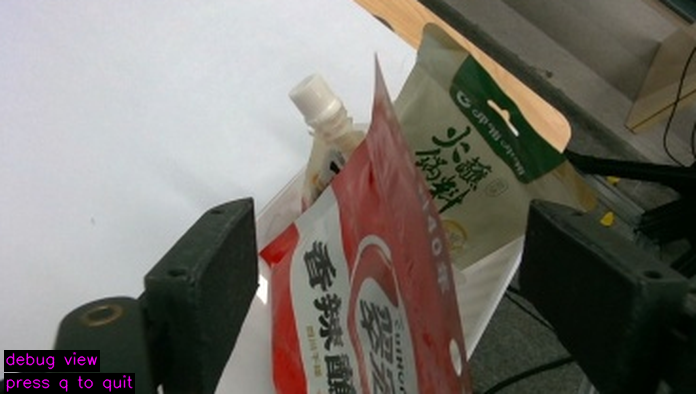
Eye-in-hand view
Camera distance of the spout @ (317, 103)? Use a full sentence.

The camera's distance to the spout @ (317, 103) comes out to 17.8 cm.

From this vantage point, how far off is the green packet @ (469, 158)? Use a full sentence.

The distance from the camera to the green packet @ (469, 158) is 26.0 cm.

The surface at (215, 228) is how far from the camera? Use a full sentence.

From where the picture was taken, the surface at (215, 228) is about 8.4 cm away.

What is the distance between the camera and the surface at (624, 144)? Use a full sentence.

The distance between the lens and the surface at (624, 144) is 135.3 cm.

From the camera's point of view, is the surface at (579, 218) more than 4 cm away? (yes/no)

Yes

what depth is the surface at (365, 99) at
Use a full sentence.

Along the camera's viewing axis, the surface at (365, 99) is 38.9 cm out.

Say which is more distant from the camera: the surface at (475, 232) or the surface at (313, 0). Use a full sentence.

Of the pair the surface at (475, 232) and the surface at (313, 0), the one farther out is the surface at (313, 0).

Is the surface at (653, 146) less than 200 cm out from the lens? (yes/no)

Yes

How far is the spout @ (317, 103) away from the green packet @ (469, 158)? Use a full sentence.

The 3D distance between the spout @ (317, 103) and the green packet @ (469, 158) comes to 12.3 cm.

